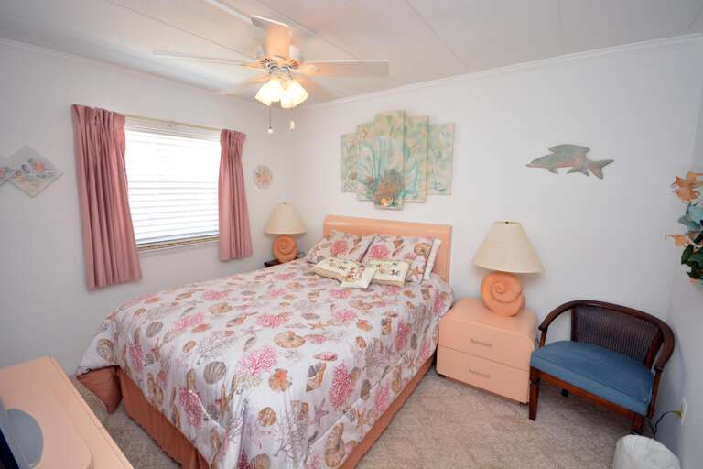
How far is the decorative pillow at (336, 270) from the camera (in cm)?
294.2
